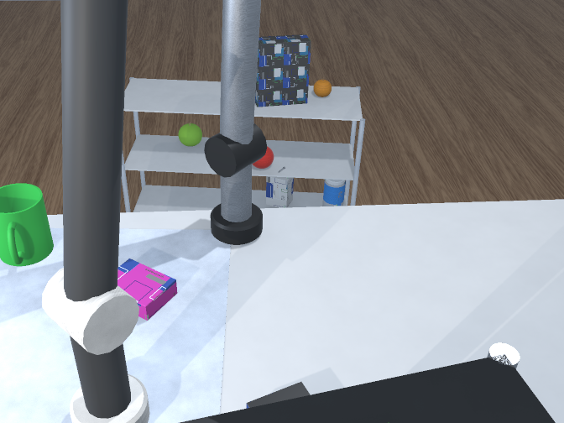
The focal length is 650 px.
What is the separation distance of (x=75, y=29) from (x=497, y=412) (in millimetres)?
407

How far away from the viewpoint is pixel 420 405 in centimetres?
41.0

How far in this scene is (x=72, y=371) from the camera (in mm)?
810

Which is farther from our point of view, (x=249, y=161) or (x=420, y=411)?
(x=249, y=161)

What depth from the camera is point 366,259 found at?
1.011 metres

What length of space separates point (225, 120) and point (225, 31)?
0.131 m

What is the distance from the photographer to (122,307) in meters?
0.632

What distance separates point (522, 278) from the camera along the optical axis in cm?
98.7

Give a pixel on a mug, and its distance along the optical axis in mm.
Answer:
[19,226], 929 mm

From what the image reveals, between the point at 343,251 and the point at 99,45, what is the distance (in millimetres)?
607

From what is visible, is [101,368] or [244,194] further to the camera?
[244,194]

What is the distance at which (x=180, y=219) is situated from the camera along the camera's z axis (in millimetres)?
1081

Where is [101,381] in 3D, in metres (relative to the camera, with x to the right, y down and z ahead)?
(-0.190, 0.179, 0.679)

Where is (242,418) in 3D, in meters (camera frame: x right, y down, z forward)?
(-0.024, 0.127, 0.397)

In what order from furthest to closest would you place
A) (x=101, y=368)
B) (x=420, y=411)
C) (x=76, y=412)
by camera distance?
(x=76, y=412) > (x=101, y=368) > (x=420, y=411)

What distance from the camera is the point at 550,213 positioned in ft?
3.706

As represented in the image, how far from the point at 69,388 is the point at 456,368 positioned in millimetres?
530

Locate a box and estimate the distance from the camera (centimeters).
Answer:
(146, 287), 90.0 centimeters

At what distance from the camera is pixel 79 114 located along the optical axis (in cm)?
52.9
